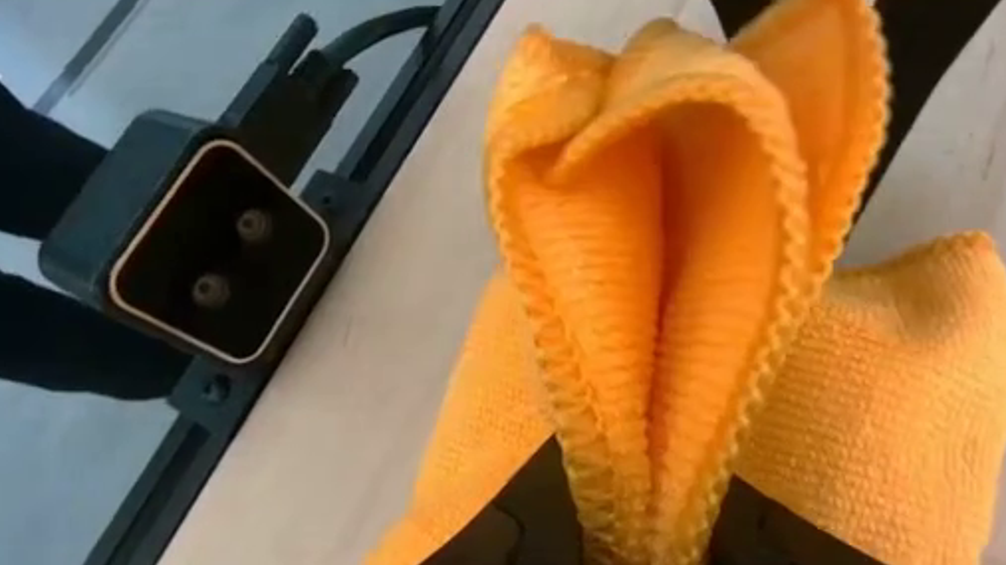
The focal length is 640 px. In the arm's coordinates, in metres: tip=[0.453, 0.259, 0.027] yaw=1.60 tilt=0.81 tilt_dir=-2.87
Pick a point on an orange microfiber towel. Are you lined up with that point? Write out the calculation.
Orange microfiber towel: pixel (675, 347)
Going straight down, the gripper lands at: (619, 444)
Gap right in the picture ≈ 0.013 m
Gap up in the picture ≈ 0.002 m
Picture right, in the arm's axes = (cos(yaw), sin(yaw)) = (cos(1.60), sin(1.60)) = (-0.029, 1.000)
Picture up, in the arm's axes = (-sin(yaw), cos(yaw)) = (-1.000, -0.029)
Move = gap right · picture right + gap up · picture up = 0.013 · (-0.029, 1.000) + 0.002 · (-1.000, -0.029) = (-0.002, 0.013) m
New position = tip + move = (0.453, 0.259) + (-0.002, 0.013) = (0.451, 0.272) m
Length of the move = √((-0.002)² + 0.013²) = 0.013 m
Lined up (within 0.02 m)? 0.013 < 0.02, so yes
